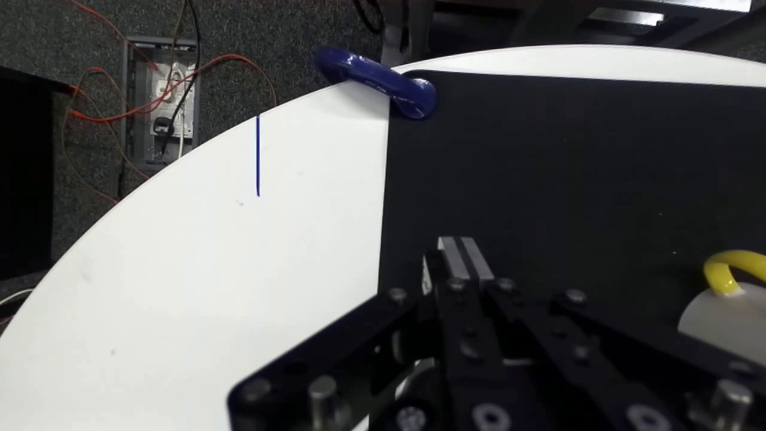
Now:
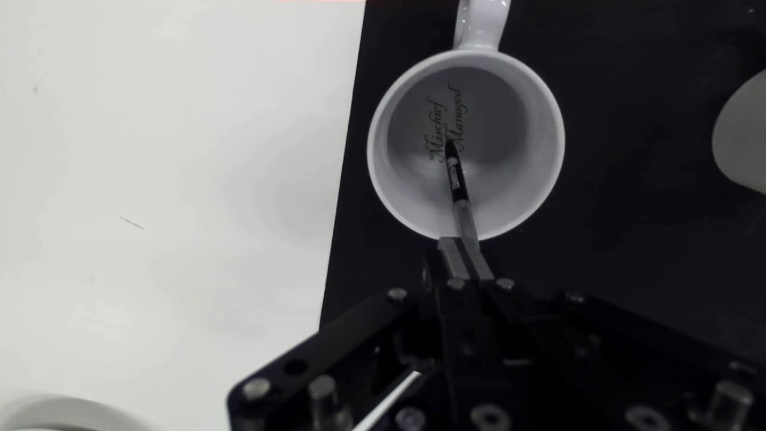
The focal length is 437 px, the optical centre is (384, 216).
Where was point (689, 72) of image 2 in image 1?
[645, 303]
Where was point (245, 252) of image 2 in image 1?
out of view
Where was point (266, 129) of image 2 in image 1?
hidden
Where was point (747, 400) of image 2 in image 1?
on the gripper
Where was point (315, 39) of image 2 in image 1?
[342, 303]
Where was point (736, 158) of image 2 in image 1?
hidden
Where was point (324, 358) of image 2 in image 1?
on the gripper
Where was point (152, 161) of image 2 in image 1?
[204, 409]
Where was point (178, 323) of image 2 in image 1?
out of view
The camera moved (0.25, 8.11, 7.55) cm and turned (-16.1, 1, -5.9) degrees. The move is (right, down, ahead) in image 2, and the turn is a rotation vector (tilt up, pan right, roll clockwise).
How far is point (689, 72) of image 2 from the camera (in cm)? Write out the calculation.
Match in image 1: (645, 303)
Lens distortion: small
Corrected for the turn = (645, 303) rotated by (16.1, -1, 5.9) degrees = (625, 204)
Disparity in y = 204 - 72 = 132 px
Pixels from centre = 204 - 216 = -12 px
Depth = (focal length × move down - pixels from centre × move ahead) / disparity = (437 × 8.11 - (-12) × 7.55) / 132 = (3544.07 - (-90.6)) / 132 = 3634.67 / 132 = 27.5 cm
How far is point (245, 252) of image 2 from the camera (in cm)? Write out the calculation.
Match in image 1: out of view, so can't triangulate
Estimated depth ≈ 35.6 cm
